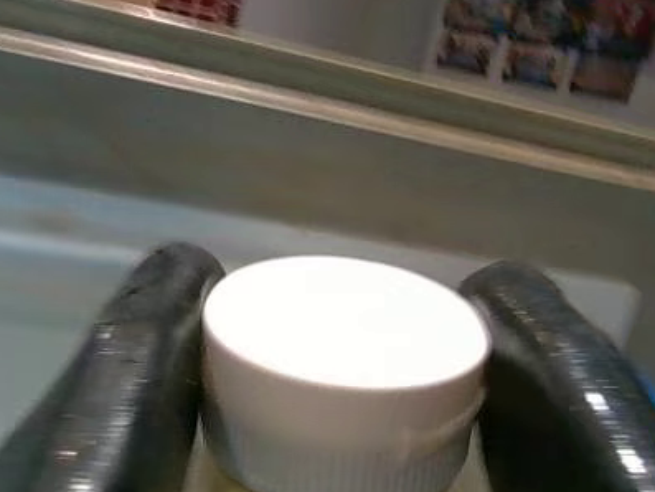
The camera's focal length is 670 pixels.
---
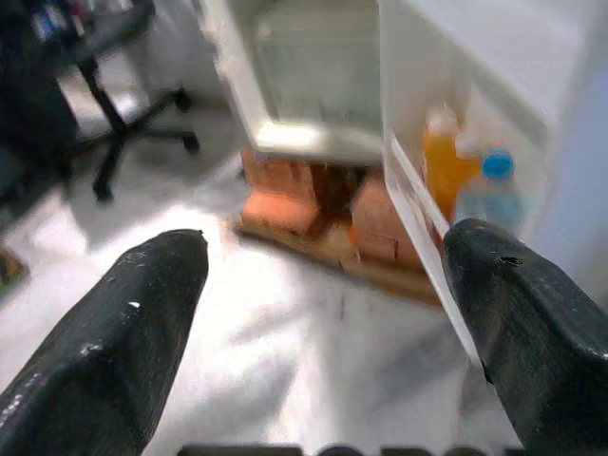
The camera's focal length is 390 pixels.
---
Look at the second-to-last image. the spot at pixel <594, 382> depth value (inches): 3
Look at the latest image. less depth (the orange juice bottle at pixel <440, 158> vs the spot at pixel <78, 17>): orange juice bottle at pixel <440, 158>
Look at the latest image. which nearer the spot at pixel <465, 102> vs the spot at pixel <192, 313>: spot at pixel <192, 313>
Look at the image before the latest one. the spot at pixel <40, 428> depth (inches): 2
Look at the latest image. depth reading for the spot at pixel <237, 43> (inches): 31
